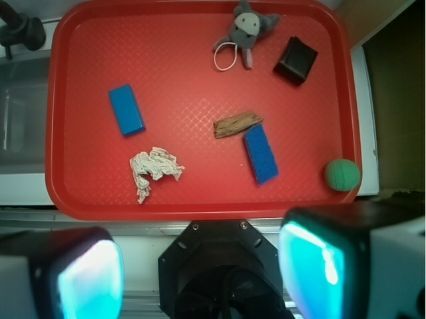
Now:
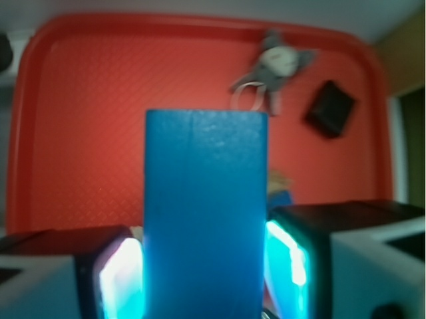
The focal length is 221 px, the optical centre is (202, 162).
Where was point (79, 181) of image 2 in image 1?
[101, 125]
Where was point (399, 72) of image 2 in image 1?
[354, 26]
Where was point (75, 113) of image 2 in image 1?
[96, 75]
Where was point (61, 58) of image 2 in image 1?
[83, 35]
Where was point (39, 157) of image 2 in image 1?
[70, 109]
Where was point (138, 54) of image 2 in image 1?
[140, 28]
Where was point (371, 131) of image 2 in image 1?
[333, 78]
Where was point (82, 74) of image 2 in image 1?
[99, 46]
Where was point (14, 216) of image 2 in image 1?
[53, 151]
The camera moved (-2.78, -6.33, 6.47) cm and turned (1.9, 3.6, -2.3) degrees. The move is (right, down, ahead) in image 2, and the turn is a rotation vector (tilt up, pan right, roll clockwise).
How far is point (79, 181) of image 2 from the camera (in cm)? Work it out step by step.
Match in image 1: (101, 125)
Lens distortion: small
With the camera's turn undone = (101, 125) rotated by (-1.9, -3.6, 2.3) degrees = (86, 127)
Parallax in y = 127 - 181 = -54 px
Pixels from centre = 127 - 162 = -35 px
Depth = (focal length * move down - pixels from centre * move ahead) / parallax = (221 * (-6.33) - (-35) * 6.47) / (-54) = (-1398.93 - (-226.45)) / (-54) = -1172.48 / (-54) = 21.7 cm
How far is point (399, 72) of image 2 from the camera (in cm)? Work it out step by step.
Match in image 1: (354, 26)
Lens distortion: too large to triangulate
Depth by eye ≈ 21.9 cm
